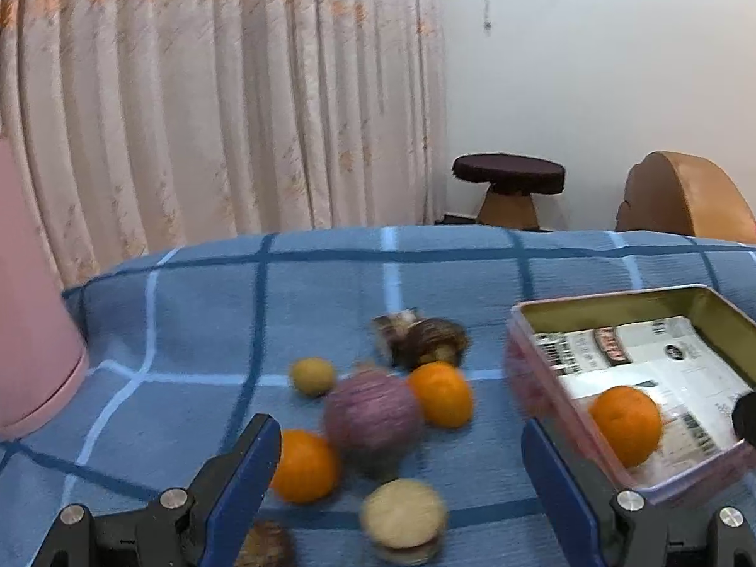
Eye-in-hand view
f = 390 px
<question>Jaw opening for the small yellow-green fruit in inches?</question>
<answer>A gripper closing on the small yellow-green fruit needs an opening of about 1.1 in.</answer>
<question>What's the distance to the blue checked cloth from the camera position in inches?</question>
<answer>The range from the camera to the blue checked cloth is 10.9 in.</answer>
